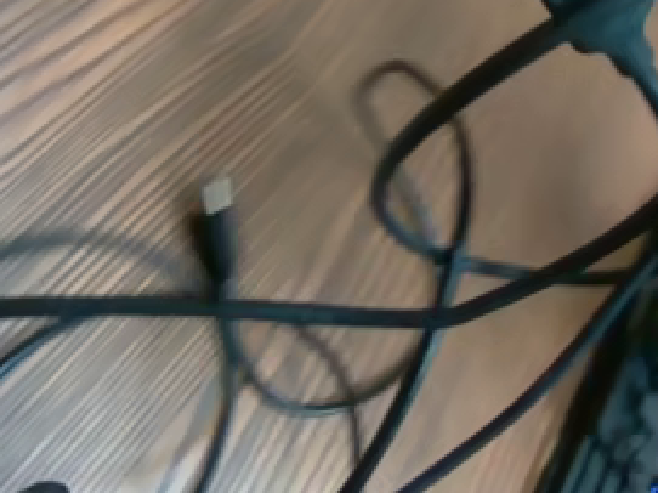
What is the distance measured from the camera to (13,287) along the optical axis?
0.285 m

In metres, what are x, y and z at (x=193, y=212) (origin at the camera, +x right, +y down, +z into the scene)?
(-0.054, -0.014, 0.330)

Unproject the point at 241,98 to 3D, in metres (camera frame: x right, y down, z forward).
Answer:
(-0.036, -0.064, 0.349)

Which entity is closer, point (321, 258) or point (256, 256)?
point (256, 256)

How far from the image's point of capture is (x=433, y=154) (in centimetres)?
42.0

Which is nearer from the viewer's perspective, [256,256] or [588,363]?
[256,256]

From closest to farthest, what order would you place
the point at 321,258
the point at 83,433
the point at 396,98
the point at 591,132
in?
1. the point at 83,433
2. the point at 321,258
3. the point at 396,98
4. the point at 591,132

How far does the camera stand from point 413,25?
0.420 m

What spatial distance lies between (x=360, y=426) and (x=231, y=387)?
0.072 metres

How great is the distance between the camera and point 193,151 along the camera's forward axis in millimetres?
333

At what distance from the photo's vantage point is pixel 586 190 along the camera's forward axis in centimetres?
50.7

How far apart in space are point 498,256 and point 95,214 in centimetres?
23.1

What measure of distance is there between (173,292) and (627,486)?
0.317 m

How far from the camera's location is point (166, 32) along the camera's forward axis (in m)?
0.330

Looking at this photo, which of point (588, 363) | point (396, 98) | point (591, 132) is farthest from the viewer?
point (591, 132)

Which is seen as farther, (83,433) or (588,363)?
(588,363)

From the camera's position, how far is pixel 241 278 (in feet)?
1.116

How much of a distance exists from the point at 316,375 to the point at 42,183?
0.462 ft

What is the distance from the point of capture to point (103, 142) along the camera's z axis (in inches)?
12.20

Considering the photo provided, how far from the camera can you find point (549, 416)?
45.9 centimetres

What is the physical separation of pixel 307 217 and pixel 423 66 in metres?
0.118

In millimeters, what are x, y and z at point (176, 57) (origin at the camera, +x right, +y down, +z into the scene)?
(-61, -77, 332)

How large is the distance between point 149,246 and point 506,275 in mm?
216
